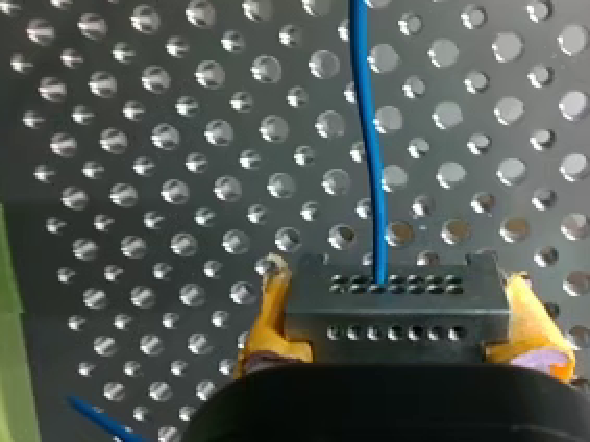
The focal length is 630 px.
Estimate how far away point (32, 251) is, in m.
0.24
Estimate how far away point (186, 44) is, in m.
0.21
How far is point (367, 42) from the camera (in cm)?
20.5
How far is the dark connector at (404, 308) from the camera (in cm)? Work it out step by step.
Real size ≈ 4.0 cm
Edge pixels: (286, 308), (507, 308)
Size in pixels = 507 - 286 = 221 px
Depth = focal length * real size / size in pixels = 630 * 4.0 / 221 = 11.4 cm
